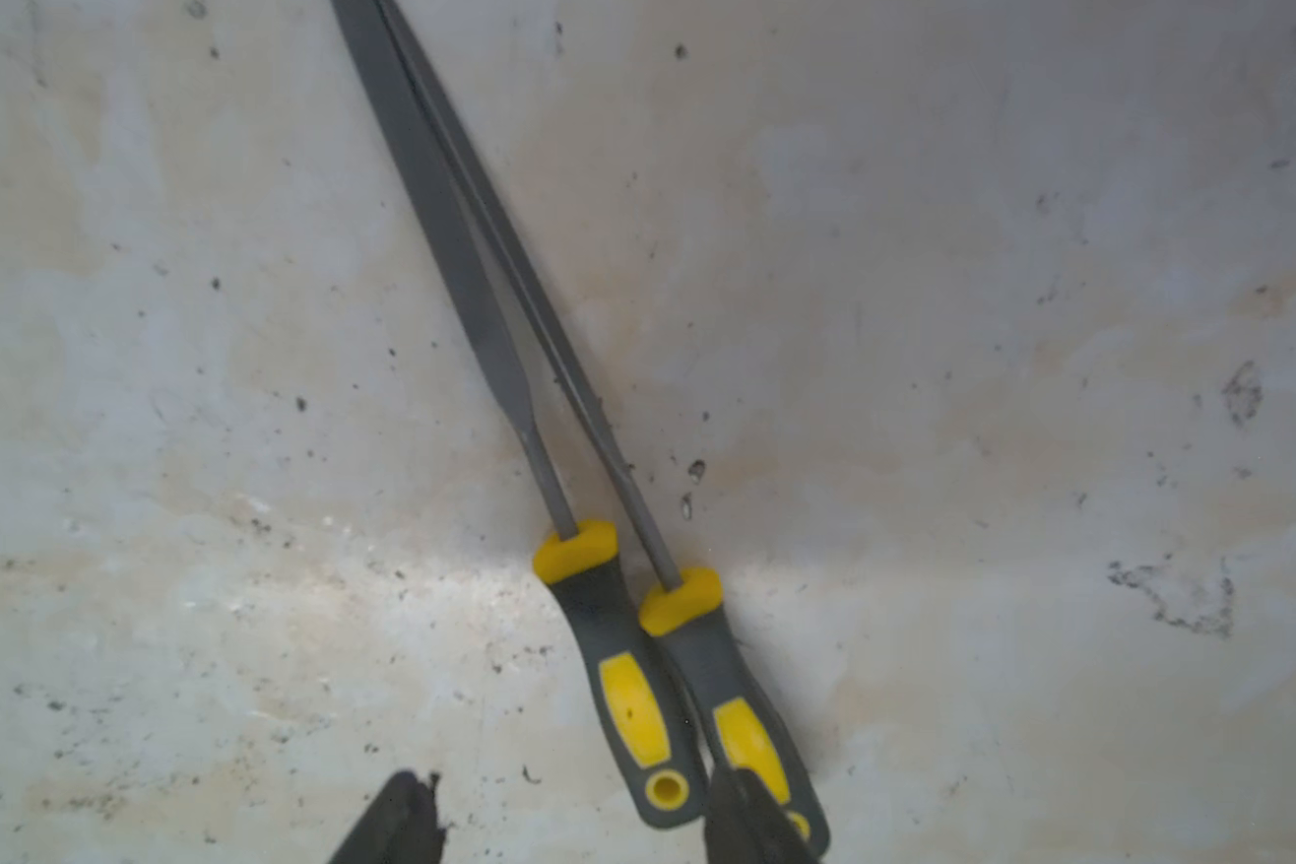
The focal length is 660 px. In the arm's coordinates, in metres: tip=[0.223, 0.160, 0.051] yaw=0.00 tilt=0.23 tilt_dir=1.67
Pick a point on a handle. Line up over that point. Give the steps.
Handle: pixel (637, 699)
Where the gripper would land: (584, 637)
Offset right in the picture ≈ 0.011 m
Offset up in the picture ≈ -0.012 m
Picture right, in the arm's axes = (cos(yaw), sin(yaw)) = (cos(0.00), sin(0.00)) = (1.000, 0.000)
Picture up, in the arm's axes = (-sin(yaw), cos(yaw)) = (0.000, 1.000)
Move = offset right × picture right + offset up × picture up = 0.011 × (1.000, 0.000) + (-0.012) × (0.000, 1.000) = (0.011, -0.012) m
New position = tip + move = (0.223, 0.160) + (0.011, -0.012) = (0.234, 0.148) m
Length of the move = √(0.011² + (-0.012)²) = 0.016 m
Lined up to begin with (within 0.02 m)? 0.016 < 0.02, so yes
